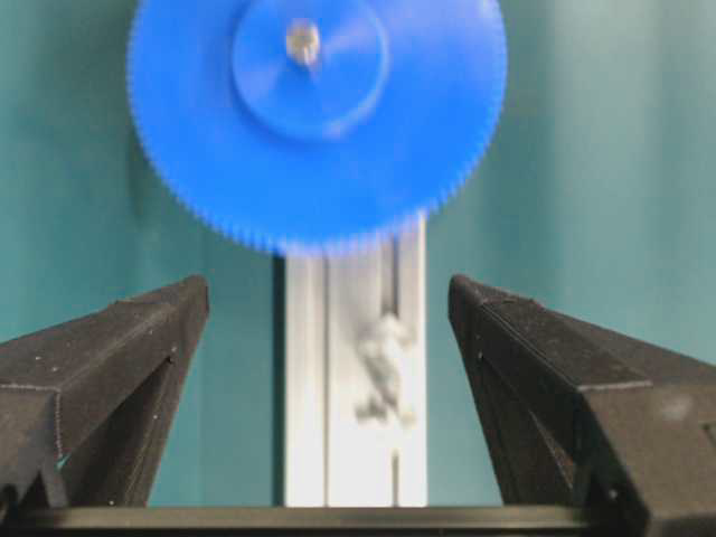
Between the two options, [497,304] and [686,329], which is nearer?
[497,304]

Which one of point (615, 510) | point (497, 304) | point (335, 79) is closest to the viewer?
point (615, 510)

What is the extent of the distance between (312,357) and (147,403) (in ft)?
0.588

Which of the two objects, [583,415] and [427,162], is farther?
[427,162]

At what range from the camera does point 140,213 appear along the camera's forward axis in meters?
0.345

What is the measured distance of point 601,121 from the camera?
1.068 feet

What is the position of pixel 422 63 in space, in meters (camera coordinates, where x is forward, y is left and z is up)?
(0.279, -0.030, 0.079)

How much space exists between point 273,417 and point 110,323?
0.701 ft

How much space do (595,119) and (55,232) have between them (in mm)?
263

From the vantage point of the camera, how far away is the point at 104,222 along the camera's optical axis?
34.7 centimetres

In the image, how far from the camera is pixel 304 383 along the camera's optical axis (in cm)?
31.4

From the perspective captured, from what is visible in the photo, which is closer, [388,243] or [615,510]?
[615,510]

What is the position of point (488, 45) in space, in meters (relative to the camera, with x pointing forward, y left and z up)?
(0.279, -0.056, 0.086)

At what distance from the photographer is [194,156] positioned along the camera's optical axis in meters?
0.291

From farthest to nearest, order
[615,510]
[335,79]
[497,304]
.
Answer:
[335,79] > [497,304] > [615,510]

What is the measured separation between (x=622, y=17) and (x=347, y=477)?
245 mm

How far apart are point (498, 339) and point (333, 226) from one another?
0.167 m

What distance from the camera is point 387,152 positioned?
0.283m

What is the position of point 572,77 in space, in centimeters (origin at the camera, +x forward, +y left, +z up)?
(32.9, -10.5, 8.6)

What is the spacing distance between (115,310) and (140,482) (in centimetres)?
3.2

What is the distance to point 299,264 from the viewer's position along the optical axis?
31.6 cm

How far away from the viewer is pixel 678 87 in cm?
32.4

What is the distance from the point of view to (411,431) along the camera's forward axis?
30.6 centimetres
